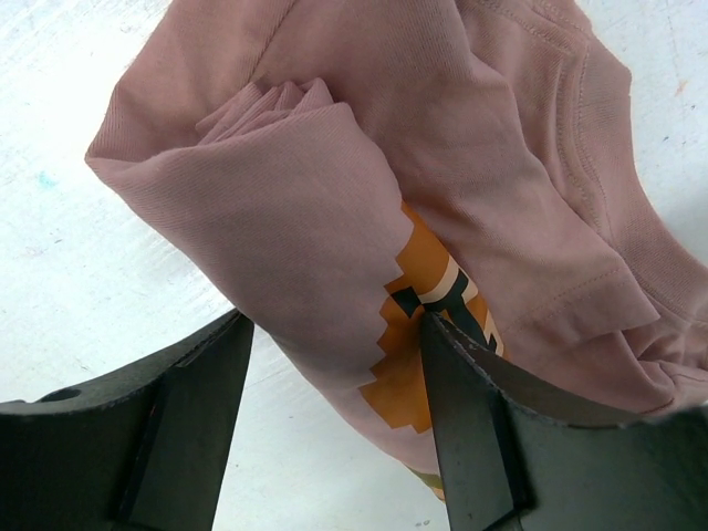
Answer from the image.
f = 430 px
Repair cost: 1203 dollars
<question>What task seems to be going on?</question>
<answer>Folding or rolling a garment</answer>
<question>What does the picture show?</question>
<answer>Two dark gripper fingers are at a folded dusty-pink garment with an orange and dark green print, lying on a scuffed white surface.</answer>
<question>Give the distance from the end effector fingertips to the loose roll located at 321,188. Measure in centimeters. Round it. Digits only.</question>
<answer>5</answer>
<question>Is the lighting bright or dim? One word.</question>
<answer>Bright</answer>
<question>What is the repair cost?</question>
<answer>1203 dollars</answer>
